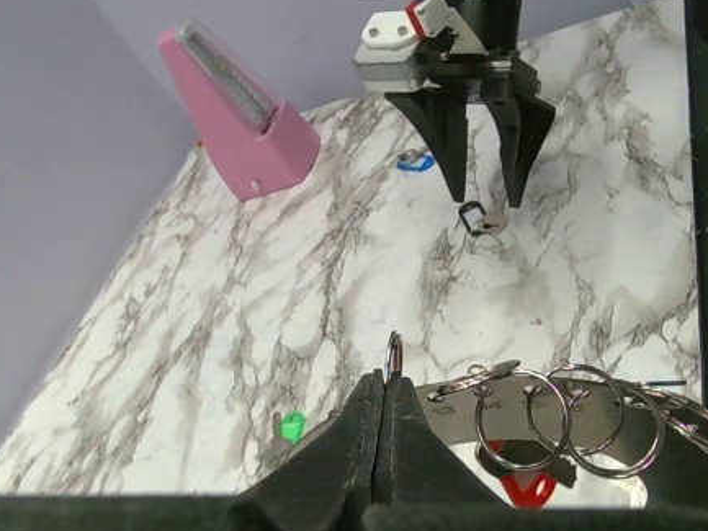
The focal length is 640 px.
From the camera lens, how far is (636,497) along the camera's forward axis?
1.078ft

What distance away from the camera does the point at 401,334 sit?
1.687ft

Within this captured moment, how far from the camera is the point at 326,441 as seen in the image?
0.333 ft

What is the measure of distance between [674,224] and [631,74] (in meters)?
0.213

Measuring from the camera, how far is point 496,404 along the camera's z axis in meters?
0.147

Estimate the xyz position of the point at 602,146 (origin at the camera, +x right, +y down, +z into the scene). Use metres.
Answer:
(0.215, -0.104, 0.544)

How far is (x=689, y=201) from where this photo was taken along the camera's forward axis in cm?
45.2

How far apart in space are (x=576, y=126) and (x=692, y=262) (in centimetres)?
20.9

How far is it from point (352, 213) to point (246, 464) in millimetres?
283

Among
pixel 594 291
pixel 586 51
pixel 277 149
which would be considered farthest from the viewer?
pixel 277 149

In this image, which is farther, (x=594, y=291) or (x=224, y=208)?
(x=224, y=208)

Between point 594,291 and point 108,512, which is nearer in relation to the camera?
point 108,512

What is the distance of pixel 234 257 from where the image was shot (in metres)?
0.737

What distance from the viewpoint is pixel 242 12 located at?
0.882 m

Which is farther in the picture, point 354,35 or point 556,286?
point 354,35

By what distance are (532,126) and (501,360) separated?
0.574 ft

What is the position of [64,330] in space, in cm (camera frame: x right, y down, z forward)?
(-35.7, 8.2, 82.3)

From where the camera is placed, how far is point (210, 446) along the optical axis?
54.0cm

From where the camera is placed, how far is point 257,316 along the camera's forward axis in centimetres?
63.5

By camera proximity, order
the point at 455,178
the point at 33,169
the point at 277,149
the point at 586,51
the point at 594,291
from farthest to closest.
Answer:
the point at 33,169
the point at 277,149
the point at 586,51
the point at 455,178
the point at 594,291

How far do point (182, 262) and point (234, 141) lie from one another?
6.22 inches

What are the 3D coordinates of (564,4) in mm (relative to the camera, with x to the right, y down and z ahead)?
(246, -304, 745)
